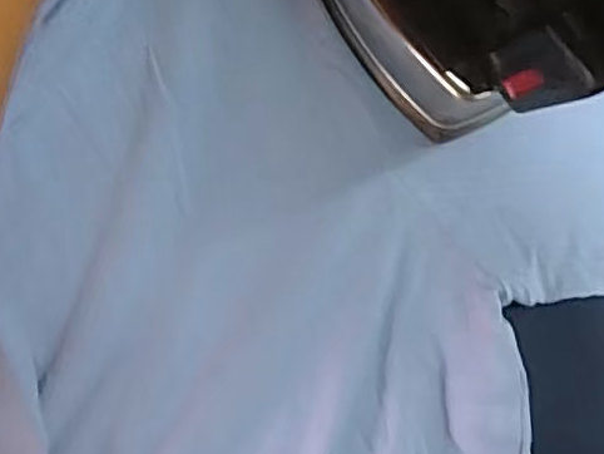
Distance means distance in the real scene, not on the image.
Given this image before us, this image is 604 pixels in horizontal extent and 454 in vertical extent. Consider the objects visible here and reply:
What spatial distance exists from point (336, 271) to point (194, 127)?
0.100 meters

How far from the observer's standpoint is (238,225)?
14.75 inches

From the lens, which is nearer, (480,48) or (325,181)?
(480,48)

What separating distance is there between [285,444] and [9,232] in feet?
0.551

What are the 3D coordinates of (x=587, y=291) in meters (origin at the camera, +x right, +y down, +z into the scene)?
(0.140, 0.031, 0.380)

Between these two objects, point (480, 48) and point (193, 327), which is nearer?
point (480, 48)

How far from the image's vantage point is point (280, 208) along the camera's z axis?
37.5cm

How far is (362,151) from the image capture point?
0.376 meters

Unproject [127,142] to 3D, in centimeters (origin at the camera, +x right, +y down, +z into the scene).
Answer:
(-8.7, -4.2, 37.1)

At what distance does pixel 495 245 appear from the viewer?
0.377 m

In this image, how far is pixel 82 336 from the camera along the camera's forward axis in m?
0.364

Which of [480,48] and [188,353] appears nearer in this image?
[480,48]

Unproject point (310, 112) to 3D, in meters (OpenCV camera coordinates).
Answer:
(0.004, -0.058, 0.375)

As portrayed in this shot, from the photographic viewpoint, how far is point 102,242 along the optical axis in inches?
14.54

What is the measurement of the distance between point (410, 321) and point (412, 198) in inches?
2.37

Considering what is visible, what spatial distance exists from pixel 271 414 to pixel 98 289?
0.338 ft

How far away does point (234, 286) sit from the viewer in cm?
37.3

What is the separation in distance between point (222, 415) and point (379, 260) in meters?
0.106

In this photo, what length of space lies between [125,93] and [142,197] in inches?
2.07

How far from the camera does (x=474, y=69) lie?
0.337 metres

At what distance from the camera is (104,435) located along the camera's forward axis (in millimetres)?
362
